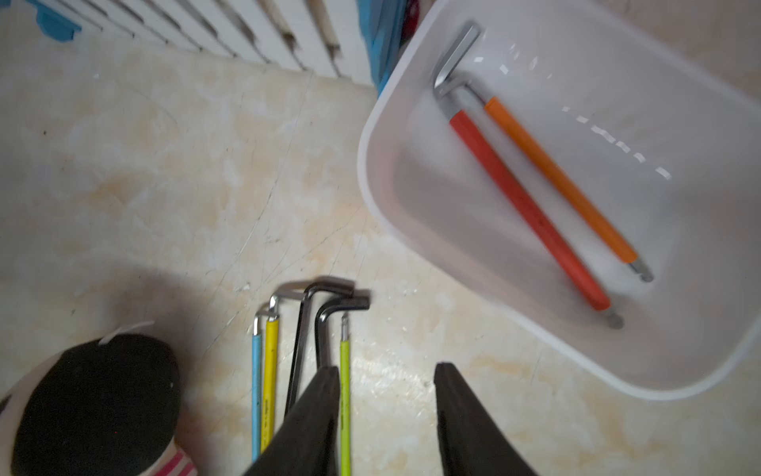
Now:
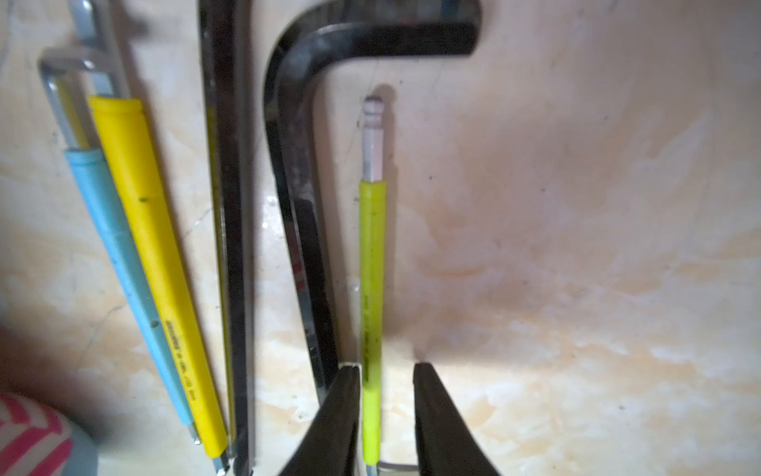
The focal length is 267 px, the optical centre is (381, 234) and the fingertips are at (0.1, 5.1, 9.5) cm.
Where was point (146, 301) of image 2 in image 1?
[259, 391]
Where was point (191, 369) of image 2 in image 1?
[268, 426]
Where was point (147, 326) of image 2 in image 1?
[255, 403]
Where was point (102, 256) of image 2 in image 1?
[246, 372]
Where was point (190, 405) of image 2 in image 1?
[261, 448]
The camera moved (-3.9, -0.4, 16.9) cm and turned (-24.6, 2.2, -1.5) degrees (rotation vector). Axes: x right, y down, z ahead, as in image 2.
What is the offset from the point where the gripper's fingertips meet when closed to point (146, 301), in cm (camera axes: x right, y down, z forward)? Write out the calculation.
Match in image 1: (259, 391)
Lens distortion: small
With the camera's turn undone = (259, 391) rotated by (24.6, -2.2, 1.5) degrees = (261, 260)
Disparity in x = 261 - 146 = 115 px
Pixels from centre = 261 - 381 = -120 px
Depth = (focal length * move right - pixels from centre * move ahead) / disparity = (267 * (-3.9) - (-120) * 16.9) / 115 = (-1041.3 - (-2028)) / 115 = 986.7 / 115 = 8.6 cm
Right of the camera ~ -7.6 cm
Down from the camera ~ 2.0 cm
From the fingertips = (right, down, depth) - fingertips = (-7.6, 2.0, 8.6) - (0.1, 5.1, 9.5) = (-7.7, -3.1, -0.9) cm
Between the fingers? no
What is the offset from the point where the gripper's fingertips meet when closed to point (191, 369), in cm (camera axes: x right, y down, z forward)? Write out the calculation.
Match in image 1: (268, 426)
Lens distortion: small
With the camera's turn undone = (268, 426) rotated by (24.6, -2.2, 1.5) degrees = (274, 286)
Disparity in x = 274 - 191 = 83 px
Pixels from centre = 274 - 381 = -107 px
Depth = (focal length * move right - pixels from centre * move ahead) / disparity = (267 * (-3.9) - (-107) * 16.9) / 83 = (-1041.3 - (-1808.3)) / 83 = 767 / 83 = 9.2 cm
Right of the camera ~ -6.6 cm
Down from the camera ~ 4.4 cm
From the fingertips = (right, down, depth) - fingertips = (-6.6, 4.4, 9.2) - (0.1, 5.1, 9.5) = (-6.7, -0.7, -0.3) cm
Between the fingers? no
